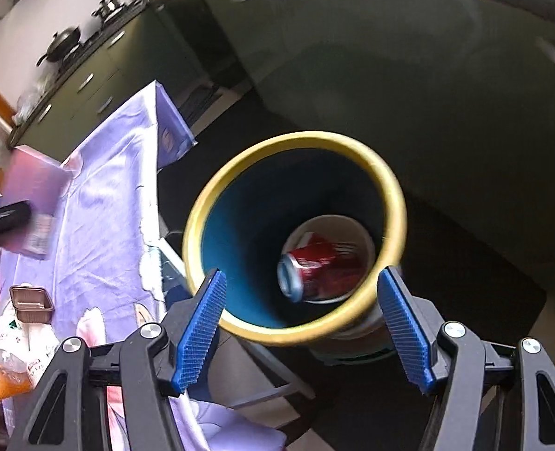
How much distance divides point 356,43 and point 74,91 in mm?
1715

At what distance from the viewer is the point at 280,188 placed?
374mm

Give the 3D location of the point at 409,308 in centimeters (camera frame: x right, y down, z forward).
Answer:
(4.2, 2.8, 8.4)

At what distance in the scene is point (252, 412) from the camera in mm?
801

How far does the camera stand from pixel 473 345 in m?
0.062

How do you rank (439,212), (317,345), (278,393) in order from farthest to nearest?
1. (439,212)
2. (278,393)
3. (317,345)

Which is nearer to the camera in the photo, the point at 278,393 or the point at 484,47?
the point at 484,47

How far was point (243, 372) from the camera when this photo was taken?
0.894 metres

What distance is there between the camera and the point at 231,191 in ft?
1.151

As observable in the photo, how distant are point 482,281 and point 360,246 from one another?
60.8 cm

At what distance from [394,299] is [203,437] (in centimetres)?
18.4

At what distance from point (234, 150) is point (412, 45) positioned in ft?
3.404

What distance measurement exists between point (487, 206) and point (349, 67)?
1.543ft

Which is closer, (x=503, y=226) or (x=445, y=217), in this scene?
(x=503, y=226)

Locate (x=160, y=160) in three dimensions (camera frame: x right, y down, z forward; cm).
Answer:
(-26.0, -14.0, 58.9)

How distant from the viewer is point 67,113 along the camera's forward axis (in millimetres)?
1358

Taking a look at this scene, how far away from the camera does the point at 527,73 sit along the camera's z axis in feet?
0.764

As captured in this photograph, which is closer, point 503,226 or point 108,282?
point 108,282

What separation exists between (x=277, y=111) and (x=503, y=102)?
103.1 cm

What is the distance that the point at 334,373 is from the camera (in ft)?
2.508

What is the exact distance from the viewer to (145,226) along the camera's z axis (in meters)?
0.277

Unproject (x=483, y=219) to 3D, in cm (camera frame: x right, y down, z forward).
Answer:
(53.4, -0.5, 61.1)

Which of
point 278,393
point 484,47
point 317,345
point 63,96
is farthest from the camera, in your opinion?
point 63,96
